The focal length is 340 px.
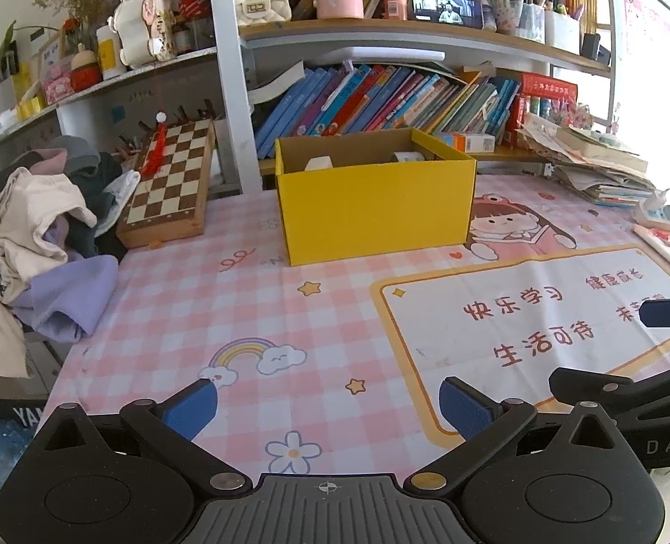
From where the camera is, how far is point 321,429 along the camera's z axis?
233 millimetres

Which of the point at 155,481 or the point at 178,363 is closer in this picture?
the point at 155,481

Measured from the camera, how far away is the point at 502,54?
766 mm

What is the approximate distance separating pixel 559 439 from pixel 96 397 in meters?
0.356

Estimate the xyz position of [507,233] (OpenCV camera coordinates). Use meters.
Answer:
(0.256, -0.061, 0.463)

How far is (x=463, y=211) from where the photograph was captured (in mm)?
411

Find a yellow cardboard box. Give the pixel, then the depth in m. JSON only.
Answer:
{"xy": [374, 206], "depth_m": 0.390}

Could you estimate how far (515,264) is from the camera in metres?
0.395

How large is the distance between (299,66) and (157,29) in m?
0.281

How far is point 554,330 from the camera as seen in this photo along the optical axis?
29.4 centimetres

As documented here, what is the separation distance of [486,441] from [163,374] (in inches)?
11.65

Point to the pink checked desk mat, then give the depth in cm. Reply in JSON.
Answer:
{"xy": [254, 312], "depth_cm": 35.0}

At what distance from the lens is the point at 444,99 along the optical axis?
0.681 m

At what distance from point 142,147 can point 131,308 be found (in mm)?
392

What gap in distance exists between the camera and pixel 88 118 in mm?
626

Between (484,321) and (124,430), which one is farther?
(484,321)

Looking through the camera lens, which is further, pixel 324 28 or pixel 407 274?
pixel 324 28

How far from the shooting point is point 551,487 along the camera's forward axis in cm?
4.7

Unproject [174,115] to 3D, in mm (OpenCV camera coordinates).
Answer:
(-418, -422, 769)

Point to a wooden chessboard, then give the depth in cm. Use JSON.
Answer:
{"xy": [170, 183], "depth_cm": 51.7}
